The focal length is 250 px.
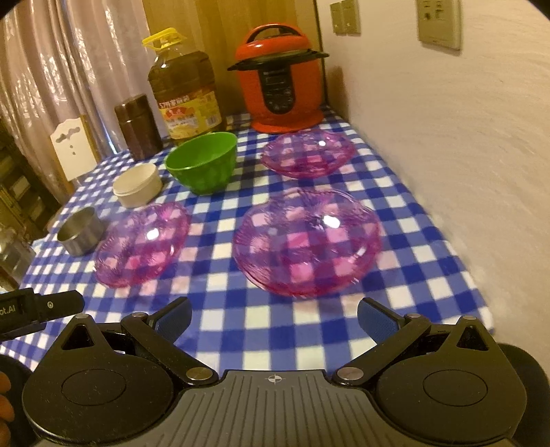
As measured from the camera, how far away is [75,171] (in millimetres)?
1296

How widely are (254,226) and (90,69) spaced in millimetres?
1817

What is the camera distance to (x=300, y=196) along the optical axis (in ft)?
1.240

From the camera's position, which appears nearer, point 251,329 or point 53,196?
point 251,329

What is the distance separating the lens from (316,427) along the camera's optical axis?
0.041m

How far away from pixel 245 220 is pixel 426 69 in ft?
1.104

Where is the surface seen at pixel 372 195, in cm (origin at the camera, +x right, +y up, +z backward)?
(15.9, 6.8, -39.3)

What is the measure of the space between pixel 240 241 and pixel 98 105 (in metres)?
1.795

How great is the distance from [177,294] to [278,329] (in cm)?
13.8

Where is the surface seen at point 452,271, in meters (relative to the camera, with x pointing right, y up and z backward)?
(0.221, -0.042, -0.262)

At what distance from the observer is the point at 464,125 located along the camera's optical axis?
22.3 centimetres

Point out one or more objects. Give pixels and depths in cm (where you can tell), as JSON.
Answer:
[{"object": "cream bowl", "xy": [138, 184], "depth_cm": 47.8}, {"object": "green bowl", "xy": [203, 162]}, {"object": "brown canister", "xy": [138, 127], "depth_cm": 62.9}, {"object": "oil bottle", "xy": [184, 96], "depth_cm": 54.1}, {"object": "wall", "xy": [447, 155], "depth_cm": 27.4}, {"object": "red pressure cooker", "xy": [282, 93], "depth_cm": 52.7}]

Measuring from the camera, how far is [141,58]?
119.2 cm

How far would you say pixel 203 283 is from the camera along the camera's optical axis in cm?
31.3

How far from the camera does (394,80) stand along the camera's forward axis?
344 mm

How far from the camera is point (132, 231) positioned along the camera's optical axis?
0.411 m

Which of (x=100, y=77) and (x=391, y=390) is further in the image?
(x=100, y=77)

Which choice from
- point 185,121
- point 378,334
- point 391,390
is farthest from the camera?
point 185,121
